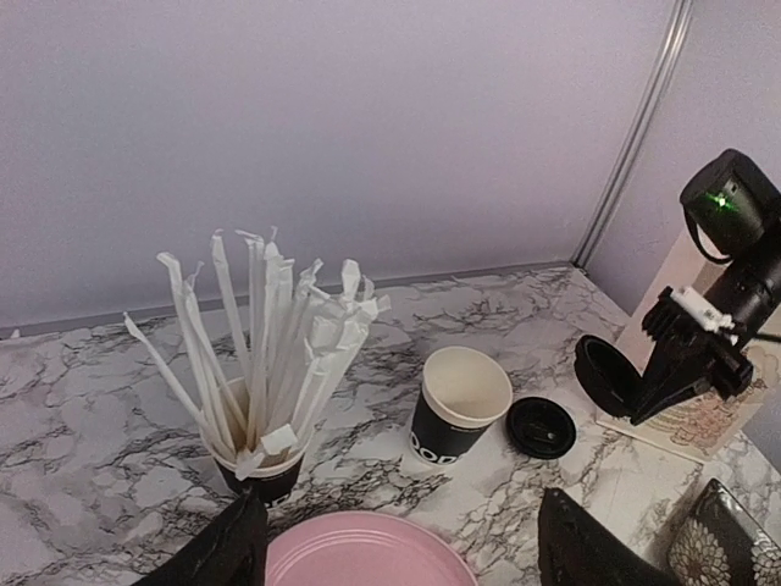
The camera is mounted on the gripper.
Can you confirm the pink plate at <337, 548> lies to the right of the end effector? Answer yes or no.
no

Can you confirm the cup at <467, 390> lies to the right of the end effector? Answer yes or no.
yes

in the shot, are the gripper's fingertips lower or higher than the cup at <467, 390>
lower

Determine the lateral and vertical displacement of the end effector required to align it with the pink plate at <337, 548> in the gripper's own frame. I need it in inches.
left by 2.1 in and down by 9.4 in

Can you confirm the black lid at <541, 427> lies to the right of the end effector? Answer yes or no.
yes

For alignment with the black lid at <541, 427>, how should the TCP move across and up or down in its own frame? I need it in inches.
right by 6.8 in and down by 9.7 in

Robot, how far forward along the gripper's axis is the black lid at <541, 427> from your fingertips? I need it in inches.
approximately 11.7 in

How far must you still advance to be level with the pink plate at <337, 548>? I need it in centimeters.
approximately 13.2 cm

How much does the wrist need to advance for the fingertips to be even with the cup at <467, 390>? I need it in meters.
approximately 0.249 m

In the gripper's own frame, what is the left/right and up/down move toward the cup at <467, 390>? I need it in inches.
right by 2.5 in and down by 5.8 in

